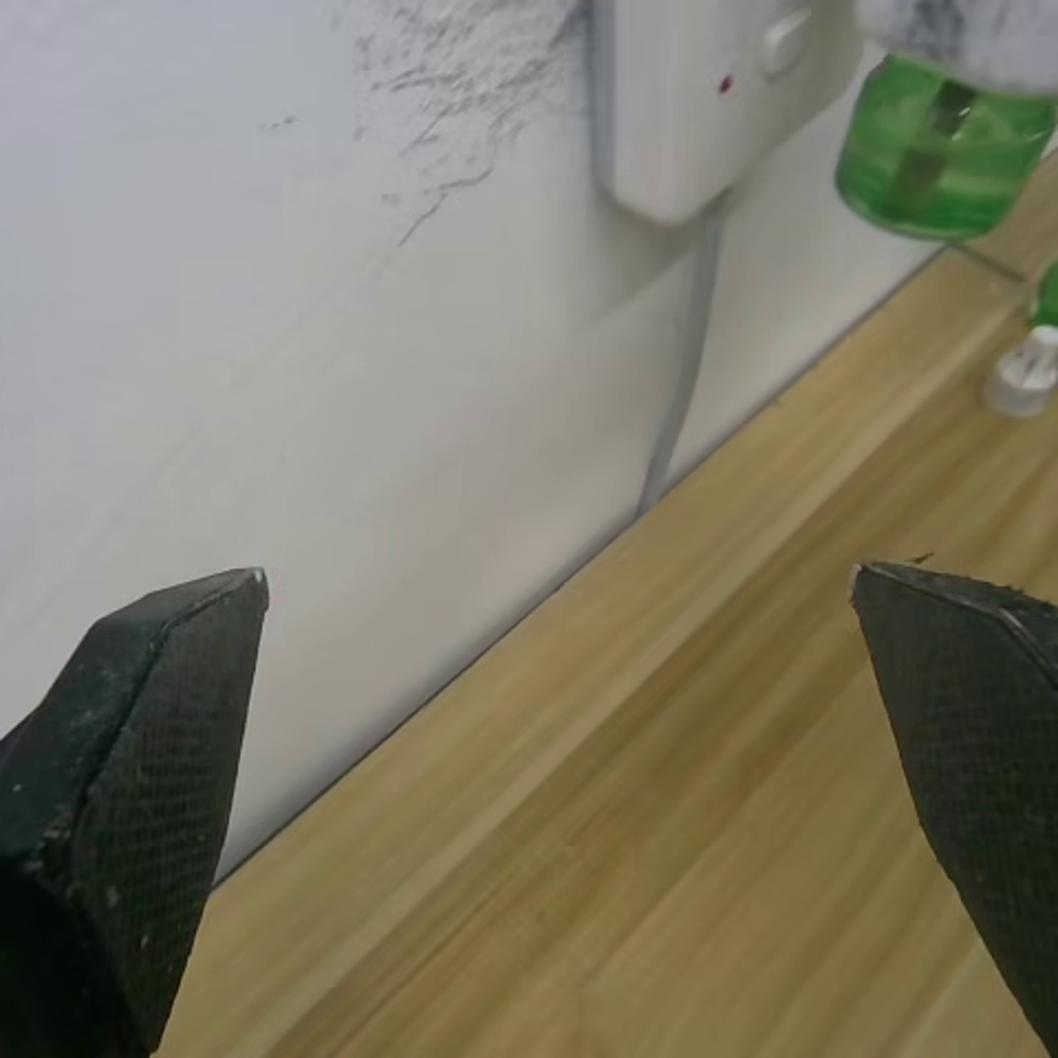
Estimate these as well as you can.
Q1. If each half of the frame held a separate inventory, which half's inventory, left or right, would contain the small white cap seen at (1019, 391)?
A1. right

Q2. If the image were cropped to keep only x < width / 2, would the small white cap seen at (1019, 391) be cut out?
A2. yes

